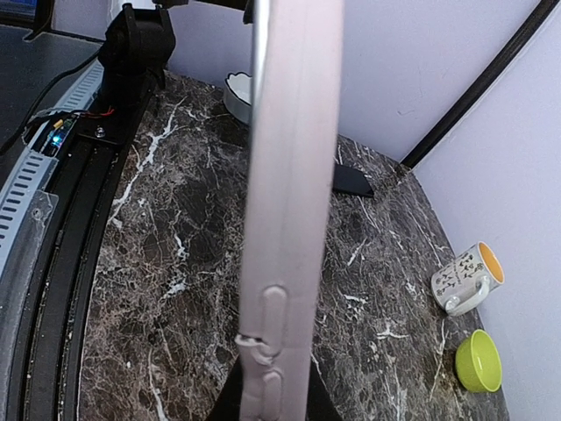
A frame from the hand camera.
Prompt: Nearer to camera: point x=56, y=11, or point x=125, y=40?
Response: point x=125, y=40

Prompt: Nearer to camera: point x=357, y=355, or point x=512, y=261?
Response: point x=357, y=355

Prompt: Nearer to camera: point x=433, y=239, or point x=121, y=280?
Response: point x=121, y=280

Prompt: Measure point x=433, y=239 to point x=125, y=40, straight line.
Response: 68.0 cm

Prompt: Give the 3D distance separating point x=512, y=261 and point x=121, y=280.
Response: 72.9 cm

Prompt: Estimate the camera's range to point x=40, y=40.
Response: 39.0 cm

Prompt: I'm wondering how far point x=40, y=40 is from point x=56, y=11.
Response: 7.8 cm

